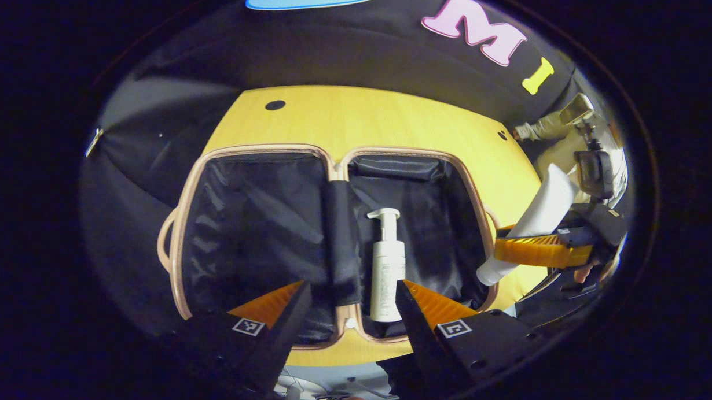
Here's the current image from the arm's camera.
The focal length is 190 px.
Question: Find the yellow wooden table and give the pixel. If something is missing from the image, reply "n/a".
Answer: 362,117

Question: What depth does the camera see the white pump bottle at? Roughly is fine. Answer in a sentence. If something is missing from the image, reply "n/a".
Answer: Seen from the camera, the white pump bottle lies at a depth of 215 mm.

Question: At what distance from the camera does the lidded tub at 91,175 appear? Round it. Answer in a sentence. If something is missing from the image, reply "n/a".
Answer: n/a

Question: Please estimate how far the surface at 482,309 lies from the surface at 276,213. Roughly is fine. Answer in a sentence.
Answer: The vector from the surface at 482,309 to the surface at 276,213 has a length of 343 mm.

